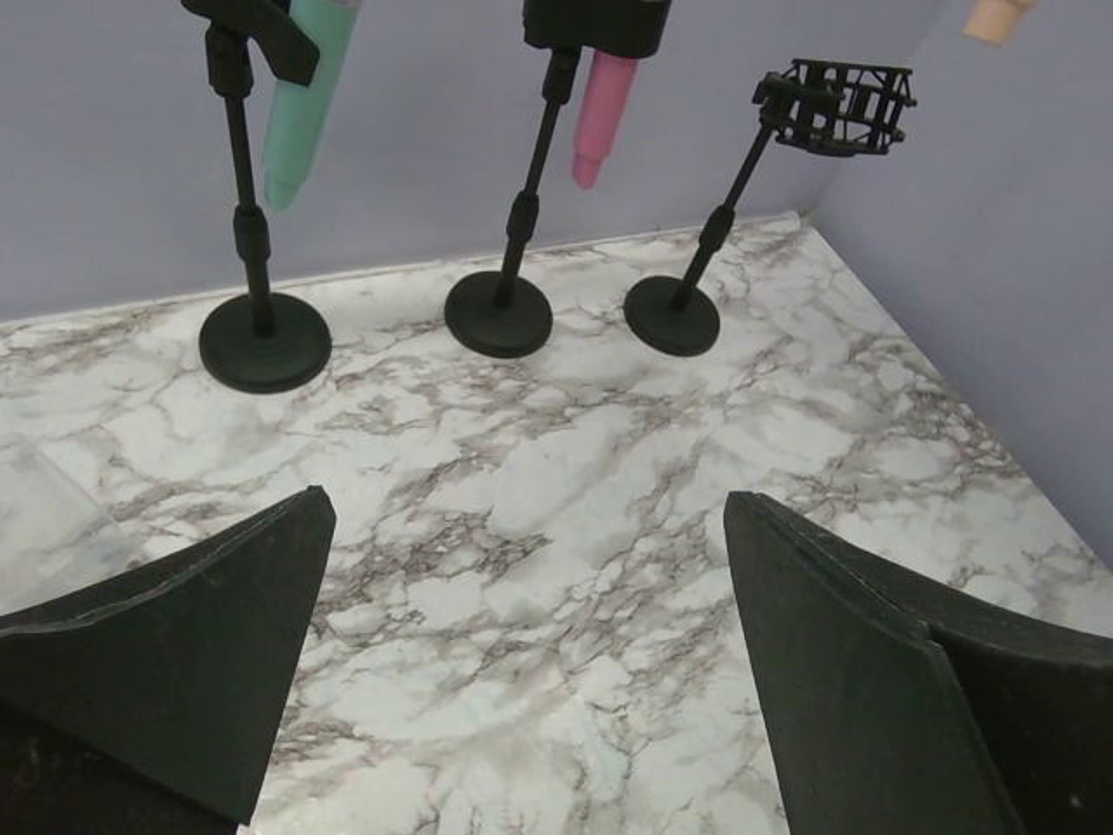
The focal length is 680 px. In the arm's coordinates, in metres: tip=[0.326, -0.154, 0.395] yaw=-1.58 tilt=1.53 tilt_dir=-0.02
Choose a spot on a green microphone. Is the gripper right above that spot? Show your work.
Green microphone: at (299, 112)
Where the gripper would land: (413, 800)
Gap right in the picture ≈ -0.130 m
Gap up in the picture ≈ 0.325 m
Picture right, in the arm's axes = (cos(yaw), sin(yaw)) = (cos(-1.58), sin(-1.58)) = (-0.009, -1.000)
Picture up, in the arm's axes = (-sin(yaw), cos(yaw)) = (1.000, -0.009)
Move = gap right × picture right + gap up × picture up = -0.130 × (-0.009, -1.000) + 0.325 × (1.000, -0.009) = (0.326, 0.127) m
Target = tip + move = (0.326, -0.154) + (0.326, 0.127) = (0.652, -0.027) m
Distance to move = √(0.326² + 0.127²) = 0.350 m
Lined up (within 0.02 m)? 0.350 ≥ 0.02, so no
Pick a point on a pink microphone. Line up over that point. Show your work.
Pink microphone: at (613, 73)
Where the gripper would land: (413, 800)
Gap right in the picture ≈ 0.065 m
Gap up in the picture ≈ 0.419 m
Picture right, in the arm's axes = (cos(yaw), sin(yaw)) = (cos(-1.58), sin(-1.58)) = (-0.009, -1.000)
Picture up, in the arm's axes = (-sin(yaw), cos(yaw)) = (1.000, -0.009)
Move = gap right × picture right + gap up × picture up = 0.065 × (-0.009, -1.000) + 0.419 × (1.000, -0.009) = (0.418, -0.069) m
Target = tip + move = (0.326, -0.154) + (0.418, -0.069) = (0.744, -0.223) m
Distance to move = √(0.418² + (-0.069)²) = 0.424 m
Lined up already (within 0.02 m)? 0.424 ≥ 0.02, so no
